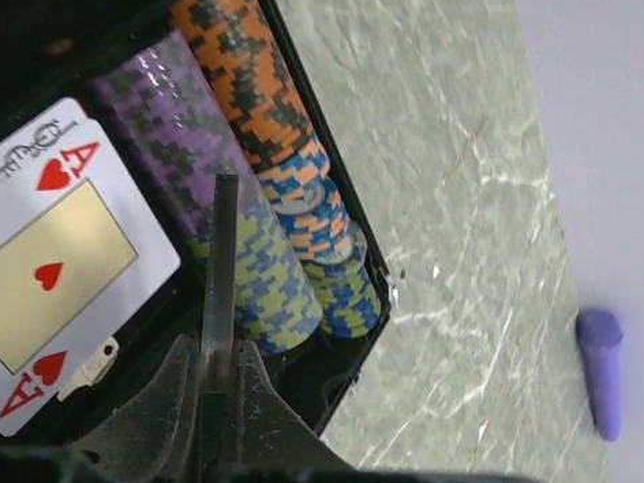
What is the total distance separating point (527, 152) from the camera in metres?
0.615

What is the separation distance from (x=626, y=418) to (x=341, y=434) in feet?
2.209

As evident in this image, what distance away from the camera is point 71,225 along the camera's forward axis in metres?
0.184

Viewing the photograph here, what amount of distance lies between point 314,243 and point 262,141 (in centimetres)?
5.5

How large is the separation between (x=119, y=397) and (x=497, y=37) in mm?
469

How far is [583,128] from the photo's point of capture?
0.636 meters

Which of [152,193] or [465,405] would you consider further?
[465,405]

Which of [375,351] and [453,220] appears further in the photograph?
[453,220]

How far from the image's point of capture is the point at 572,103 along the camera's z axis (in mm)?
625

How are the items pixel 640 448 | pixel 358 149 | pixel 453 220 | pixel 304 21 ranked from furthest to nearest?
pixel 640 448 > pixel 453 220 > pixel 358 149 > pixel 304 21

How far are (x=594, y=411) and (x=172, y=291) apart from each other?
0.785 meters

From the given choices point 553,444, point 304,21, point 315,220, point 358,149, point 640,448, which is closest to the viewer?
point 315,220

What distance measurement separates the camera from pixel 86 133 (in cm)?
18.9

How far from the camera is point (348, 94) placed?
1.188 feet

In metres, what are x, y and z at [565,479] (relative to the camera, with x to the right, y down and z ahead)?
(0.307, 0.304, 0.771)

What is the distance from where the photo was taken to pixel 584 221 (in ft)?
2.311

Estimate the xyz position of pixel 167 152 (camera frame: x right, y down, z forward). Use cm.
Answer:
(-5.4, -3.1, 20.2)

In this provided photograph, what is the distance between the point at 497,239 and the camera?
22.01 inches

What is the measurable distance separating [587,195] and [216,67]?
1.845 ft

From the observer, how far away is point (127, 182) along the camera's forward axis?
0.202 meters

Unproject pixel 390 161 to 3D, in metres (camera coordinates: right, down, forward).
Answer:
(0.044, -0.052, 0.403)

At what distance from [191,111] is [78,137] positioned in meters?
0.039
